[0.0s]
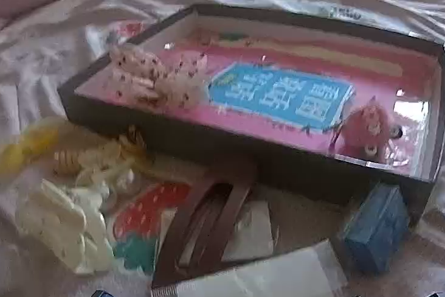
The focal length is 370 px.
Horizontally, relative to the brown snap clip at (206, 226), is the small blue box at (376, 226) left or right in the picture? right
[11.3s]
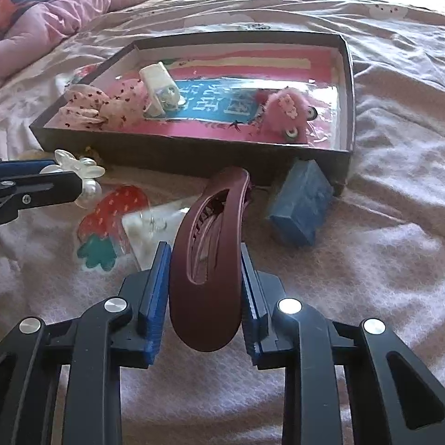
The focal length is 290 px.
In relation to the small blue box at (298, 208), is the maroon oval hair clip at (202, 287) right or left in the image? left
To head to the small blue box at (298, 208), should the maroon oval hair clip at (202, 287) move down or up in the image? up
